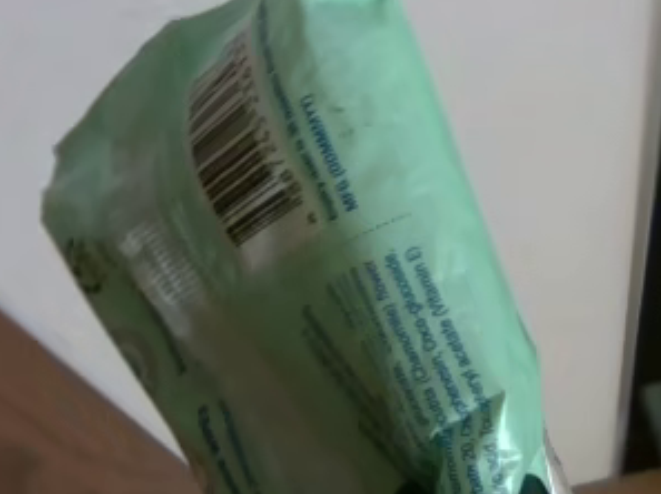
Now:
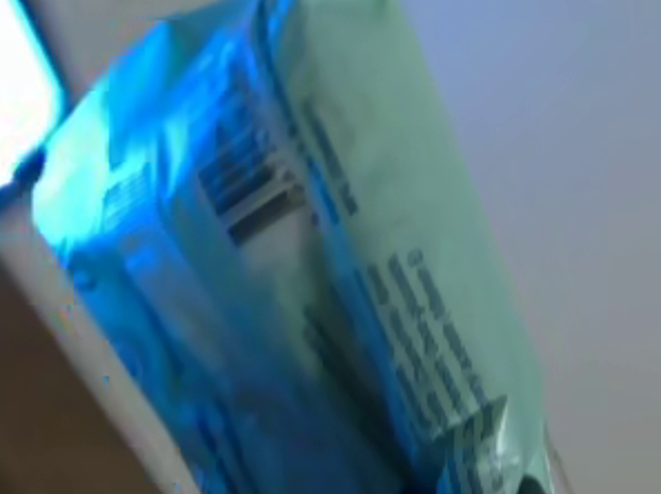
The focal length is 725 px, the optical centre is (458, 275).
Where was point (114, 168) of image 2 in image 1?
moved
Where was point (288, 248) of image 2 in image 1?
moved
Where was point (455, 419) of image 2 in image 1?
moved
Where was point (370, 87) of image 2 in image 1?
moved
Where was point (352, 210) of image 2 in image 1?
moved
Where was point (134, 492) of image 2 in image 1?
out of view
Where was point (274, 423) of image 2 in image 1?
on the gripper
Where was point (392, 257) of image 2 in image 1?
moved
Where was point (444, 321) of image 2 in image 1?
moved
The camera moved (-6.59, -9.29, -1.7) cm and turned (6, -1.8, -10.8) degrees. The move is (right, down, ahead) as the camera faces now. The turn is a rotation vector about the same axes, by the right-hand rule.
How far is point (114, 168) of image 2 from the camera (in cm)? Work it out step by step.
In image 1: it moved, so can't triangulate
Depth: about 9.1 cm
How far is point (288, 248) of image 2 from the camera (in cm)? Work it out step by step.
In image 1: it moved, so can't triangulate
Depth: about 8.1 cm
